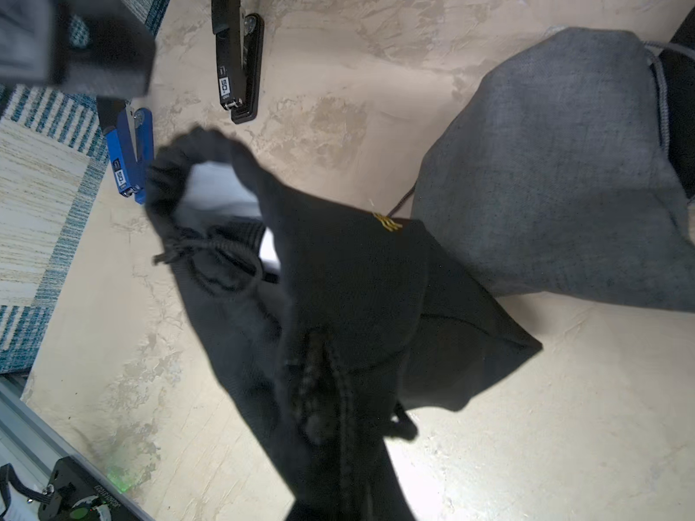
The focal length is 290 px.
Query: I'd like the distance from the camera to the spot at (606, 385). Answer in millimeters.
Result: approx. 219 mm
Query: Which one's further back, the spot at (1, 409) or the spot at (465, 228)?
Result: the spot at (1, 409)
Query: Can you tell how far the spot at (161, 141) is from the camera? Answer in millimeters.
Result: approx. 447 mm
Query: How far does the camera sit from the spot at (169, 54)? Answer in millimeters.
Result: approx. 483 mm
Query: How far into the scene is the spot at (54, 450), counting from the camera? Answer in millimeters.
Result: approx. 406 mm
